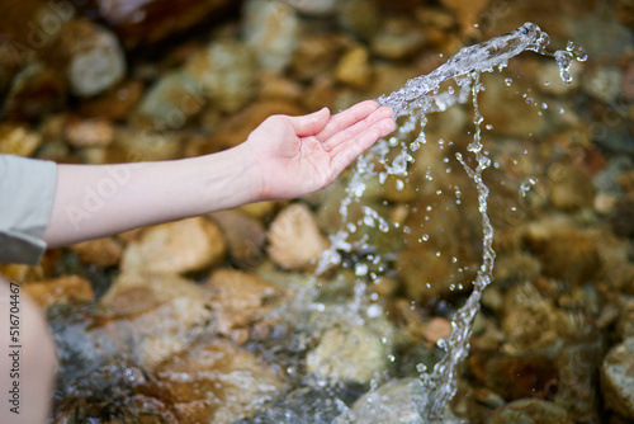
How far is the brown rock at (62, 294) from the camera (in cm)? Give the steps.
Edges: (27, 294), (90, 282)
Physical span ≈ 33.1 cm
Span in the image = √((90 − 27)² + (294 − 282)²) = 64 px
Focal length ≈ 510 px
Distance from the camera = focal length × physical span ÷ span in the image = 510 × 33.1 ÷ 64 = 263.8 cm
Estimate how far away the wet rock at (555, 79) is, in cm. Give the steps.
Edges: (535, 71), (581, 71)
Physical span ≈ 31.0 cm
Span in the image = 581 − 535 = 46 px
Distance from the camera = focal length × physical span ÷ span in the image = 510 × 31.0 ÷ 46 = 343.7 cm
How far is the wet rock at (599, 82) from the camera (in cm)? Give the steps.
Edges: (581, 84), (621, 84)
Physical span ≈ 27.2 cm
Span in the image = 621 − 581 = 40 px
Distance from the camera = focal length × physical span ÷ span in the image = 510 × 27.2 ÷ 40 = 346.8 cm
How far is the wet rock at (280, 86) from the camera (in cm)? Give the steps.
Edges: (259, 85), (302, 89)
Physical span ≈ 30.0 cm
Span in the image = √((302 − 259)² + (89 − 85)²) = 43 px
Distance from the camera = focal length × physical span ÷ span in the image = 510 × 30.0 ÷ 43 = 355.8 cm
